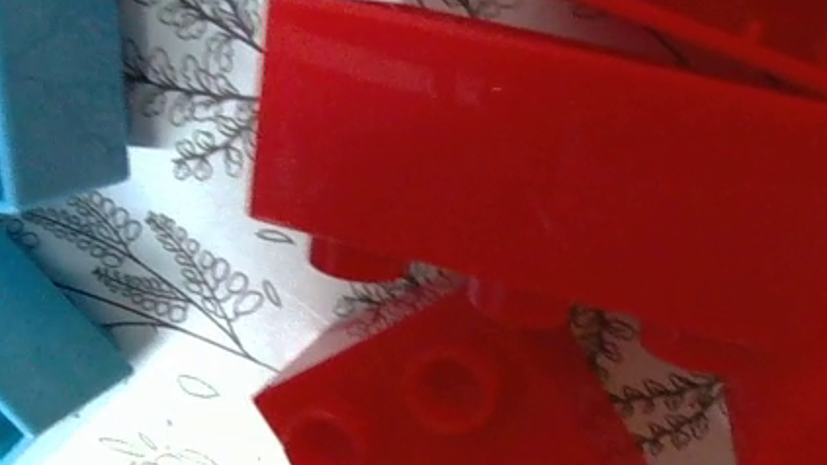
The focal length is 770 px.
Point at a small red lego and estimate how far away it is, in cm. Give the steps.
Pixel: (556, 170)
Edges: (518, 323), (584, 47)
Size in the image = sqrt((584 - 518)^2 + (323 - 47)^2) = 284 px
True size ≈ 2.3 cm
Distance from the camera = focal length * true size / size in the image = 770 * 2.3 / 284 = 6.2 cm
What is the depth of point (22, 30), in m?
0.08
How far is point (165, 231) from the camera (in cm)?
10.4
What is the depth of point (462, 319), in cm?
7.7
